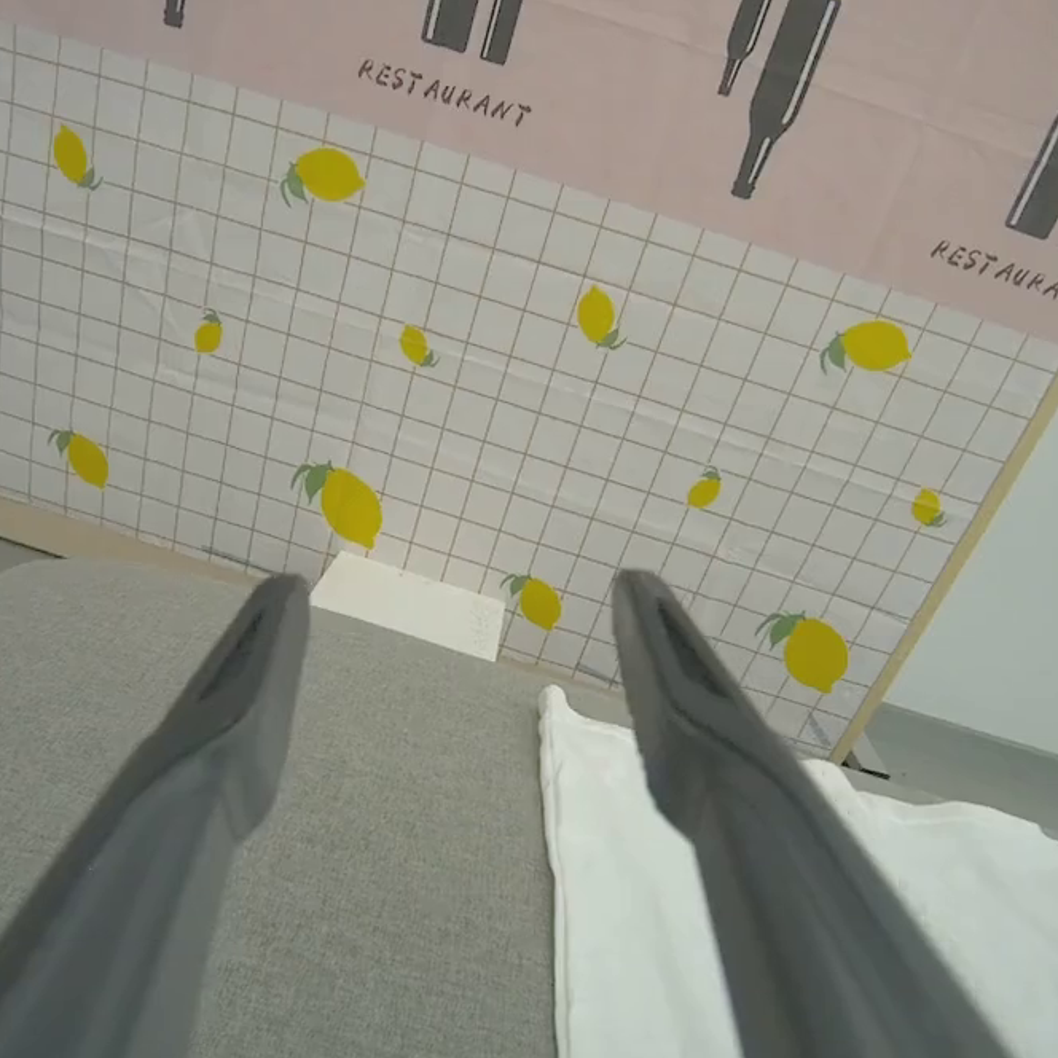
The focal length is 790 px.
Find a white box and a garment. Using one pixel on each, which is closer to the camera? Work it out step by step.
White box: pixel (408, 604), depth ≈ 92.7 cm
Garment: pixel (952, 893), depth ≈ 36.2 cm
Comparison: 36.2 < 92.7
Closer to the camera: garment
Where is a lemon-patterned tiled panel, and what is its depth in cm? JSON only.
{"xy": [454, 348], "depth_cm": 87.4}
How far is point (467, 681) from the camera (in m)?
0.431
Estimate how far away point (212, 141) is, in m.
0.823
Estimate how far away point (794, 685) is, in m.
0.967
